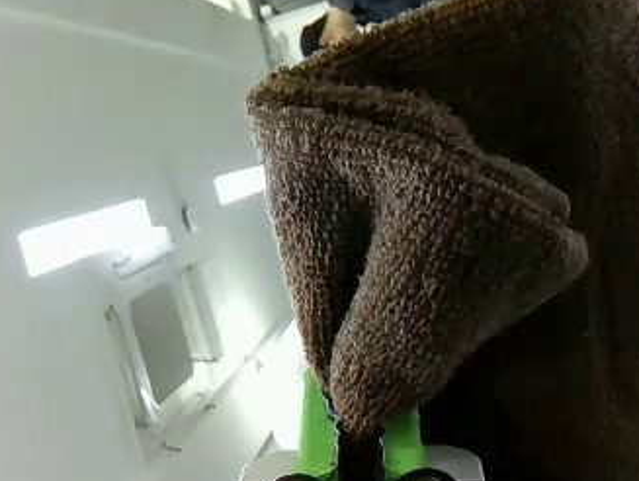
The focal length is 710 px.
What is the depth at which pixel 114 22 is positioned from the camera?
339.1cm

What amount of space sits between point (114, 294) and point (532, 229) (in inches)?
113.24

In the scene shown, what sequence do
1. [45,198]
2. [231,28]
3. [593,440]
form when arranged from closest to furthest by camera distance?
1. [593,440]
2. [45,198]
3. [231,28]

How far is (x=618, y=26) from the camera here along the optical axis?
123mm

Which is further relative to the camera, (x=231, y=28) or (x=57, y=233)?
(x=231, y=28)

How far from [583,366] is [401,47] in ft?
0.238

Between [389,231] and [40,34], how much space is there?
9.786 ft

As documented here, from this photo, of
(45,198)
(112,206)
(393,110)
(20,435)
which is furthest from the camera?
(112,206)

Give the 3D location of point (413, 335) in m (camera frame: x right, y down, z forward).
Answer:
(0.015, 0.015, 0.114)

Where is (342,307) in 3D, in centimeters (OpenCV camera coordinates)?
(0.4, 1.2, 12.4)

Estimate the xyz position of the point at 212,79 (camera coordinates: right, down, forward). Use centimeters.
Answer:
(-68.3, -104.4, 449.5)

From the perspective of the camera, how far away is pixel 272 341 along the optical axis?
173.78 inches

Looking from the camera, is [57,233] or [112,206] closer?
[57,233]

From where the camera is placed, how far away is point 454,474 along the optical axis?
0.108 m

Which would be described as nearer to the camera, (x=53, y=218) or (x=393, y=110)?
(x=393, y=110)

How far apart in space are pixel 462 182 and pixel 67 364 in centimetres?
252.8

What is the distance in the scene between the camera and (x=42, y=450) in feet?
7.118

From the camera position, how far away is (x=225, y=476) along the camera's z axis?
3355 millimetres

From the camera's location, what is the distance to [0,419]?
6.623 ft

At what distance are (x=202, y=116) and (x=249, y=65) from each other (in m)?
1.297

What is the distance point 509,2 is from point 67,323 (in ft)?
8.451

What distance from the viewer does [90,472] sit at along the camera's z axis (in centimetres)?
238.5

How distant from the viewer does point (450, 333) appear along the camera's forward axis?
0.116 metres
